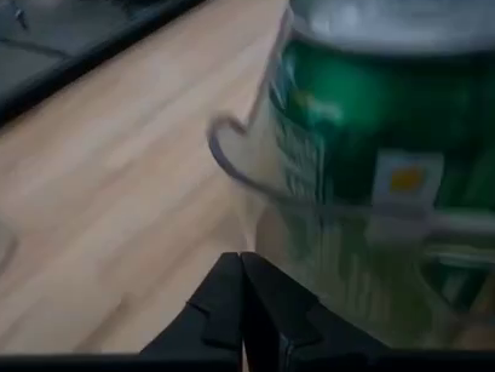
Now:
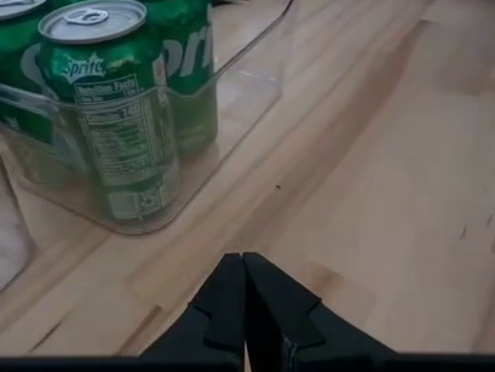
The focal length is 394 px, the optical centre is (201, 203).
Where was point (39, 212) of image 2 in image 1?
[23, 207]
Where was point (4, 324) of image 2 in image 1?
out of view
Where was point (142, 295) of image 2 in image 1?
[114, 285]
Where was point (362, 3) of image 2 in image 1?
out of view
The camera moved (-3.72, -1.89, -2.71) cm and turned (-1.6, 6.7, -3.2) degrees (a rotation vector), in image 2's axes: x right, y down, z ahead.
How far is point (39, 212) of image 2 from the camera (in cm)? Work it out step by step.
Match in image 1: (23, 207)
Lens distortion: small
Corrected for the turn = (23, 207) rotated by (1.6, -6.7, 3.2) degrees = (-36, 184)
Disparity in x = -36 - 39 = -75 px
Pixels from centre = -36 - 201 = -237 px
Depth = (focal length * move right - pixels from centre * move ahead) / disparity = (394 * (-3.72) - (-237) * (-2.71)) / (-75) = (-1465.68 - 642.27) / (-75) = -2107.95 / (-75) = 28.1 cm
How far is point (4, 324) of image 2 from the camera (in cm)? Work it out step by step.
Match in image 1: out of view, so can't triangulate
Estimated depth: about 22.1 cm
